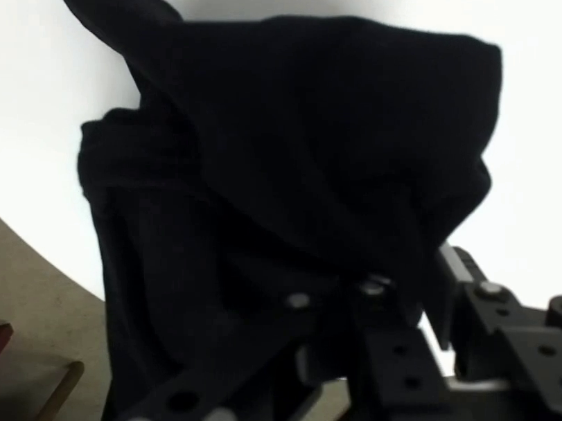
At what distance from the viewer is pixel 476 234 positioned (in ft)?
1.569

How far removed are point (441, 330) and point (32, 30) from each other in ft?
1.251

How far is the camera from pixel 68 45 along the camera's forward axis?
0.397 metres

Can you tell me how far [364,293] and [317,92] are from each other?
0.059 metres

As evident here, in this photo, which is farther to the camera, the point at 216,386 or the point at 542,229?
the point at 542,229

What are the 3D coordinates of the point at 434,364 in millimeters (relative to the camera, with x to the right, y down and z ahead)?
(28, 29, 93)

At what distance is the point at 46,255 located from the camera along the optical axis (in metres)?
0.491

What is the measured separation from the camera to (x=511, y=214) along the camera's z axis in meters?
0.474

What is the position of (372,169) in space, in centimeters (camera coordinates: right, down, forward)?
(2.6, -1.2, 14.5)

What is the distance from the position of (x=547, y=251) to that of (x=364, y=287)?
450 mm

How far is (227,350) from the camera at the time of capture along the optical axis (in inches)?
4.13

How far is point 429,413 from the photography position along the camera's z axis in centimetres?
7.9

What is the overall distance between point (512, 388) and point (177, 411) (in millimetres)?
61

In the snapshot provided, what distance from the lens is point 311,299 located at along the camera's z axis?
121 millimetres

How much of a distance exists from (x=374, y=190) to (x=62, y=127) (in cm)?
35.7

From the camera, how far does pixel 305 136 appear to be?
14.7 cm

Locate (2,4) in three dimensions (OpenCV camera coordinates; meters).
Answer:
(-0.201, -0.150, 0.380)

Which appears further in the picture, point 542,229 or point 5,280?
point 5,280

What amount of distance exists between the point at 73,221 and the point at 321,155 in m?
0.386

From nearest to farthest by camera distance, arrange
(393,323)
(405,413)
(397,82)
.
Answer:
(405,413), (393,323), (397,82)

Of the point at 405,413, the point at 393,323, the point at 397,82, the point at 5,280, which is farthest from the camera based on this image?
the point at 5,280

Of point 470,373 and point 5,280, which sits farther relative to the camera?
point 5,280

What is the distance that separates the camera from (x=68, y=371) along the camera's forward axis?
1633 millimetres
